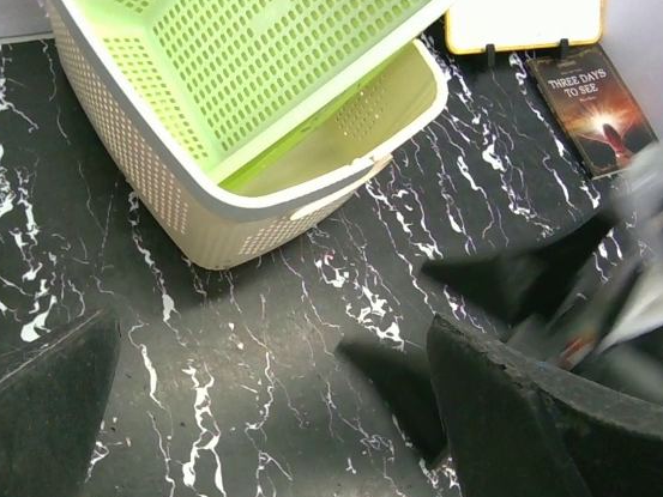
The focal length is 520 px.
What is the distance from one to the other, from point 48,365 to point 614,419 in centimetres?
9.6

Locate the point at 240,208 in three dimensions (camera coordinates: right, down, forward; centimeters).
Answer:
(-6.6, -2.9, 37.1)

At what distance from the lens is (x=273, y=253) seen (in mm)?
581

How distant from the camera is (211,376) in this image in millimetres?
509

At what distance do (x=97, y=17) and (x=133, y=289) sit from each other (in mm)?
300

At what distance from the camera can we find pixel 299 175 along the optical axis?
611 mm

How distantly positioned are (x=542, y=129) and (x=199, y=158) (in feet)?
1.689

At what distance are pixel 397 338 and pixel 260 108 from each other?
0.296 metres

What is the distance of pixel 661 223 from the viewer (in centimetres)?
20.4

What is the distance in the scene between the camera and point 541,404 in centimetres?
9.1

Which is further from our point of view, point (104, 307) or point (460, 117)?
point (460, 117)

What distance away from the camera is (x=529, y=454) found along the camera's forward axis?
95 mm

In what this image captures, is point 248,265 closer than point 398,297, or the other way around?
point 248,265

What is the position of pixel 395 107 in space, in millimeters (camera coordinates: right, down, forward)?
(63, -144, 536)

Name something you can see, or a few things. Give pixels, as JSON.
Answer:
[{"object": "container", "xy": [175, 199]}]

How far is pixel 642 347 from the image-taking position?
0.229 meters

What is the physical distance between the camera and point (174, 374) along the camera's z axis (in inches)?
19.56

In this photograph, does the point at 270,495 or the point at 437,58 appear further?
the point at 437,58
